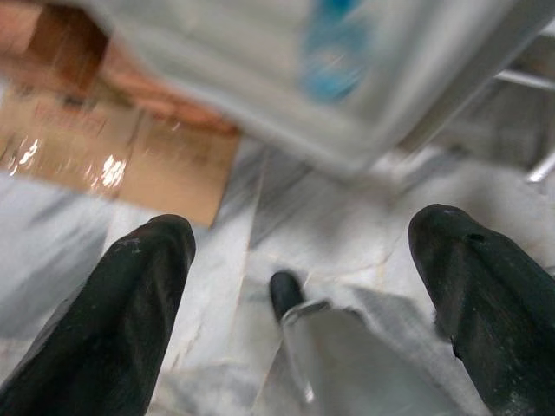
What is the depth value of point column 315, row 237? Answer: 710 mm
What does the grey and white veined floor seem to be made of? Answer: Marble or marble-look tile
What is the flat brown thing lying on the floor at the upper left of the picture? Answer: A piece of cardboard
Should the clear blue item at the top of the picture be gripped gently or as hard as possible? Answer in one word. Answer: Gently
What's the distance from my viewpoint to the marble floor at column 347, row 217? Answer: 712 mm
